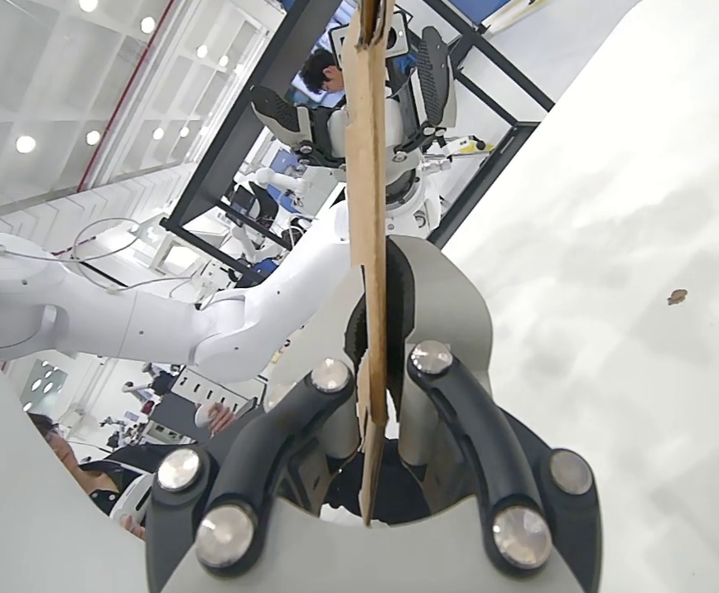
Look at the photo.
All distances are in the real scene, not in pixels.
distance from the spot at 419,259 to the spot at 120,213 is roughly five thousand six hundred twenty millimetres
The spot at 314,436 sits eighty millimetres from the camera.
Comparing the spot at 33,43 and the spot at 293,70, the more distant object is the spot at 33,43.
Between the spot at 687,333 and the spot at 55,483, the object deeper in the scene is the spot at 55,483.
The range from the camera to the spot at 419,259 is one hundred seven millimetres.
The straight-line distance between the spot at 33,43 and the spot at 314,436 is five thousand five millimetres.
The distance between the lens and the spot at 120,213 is four thousand eight hundred sixty-three millimetres.
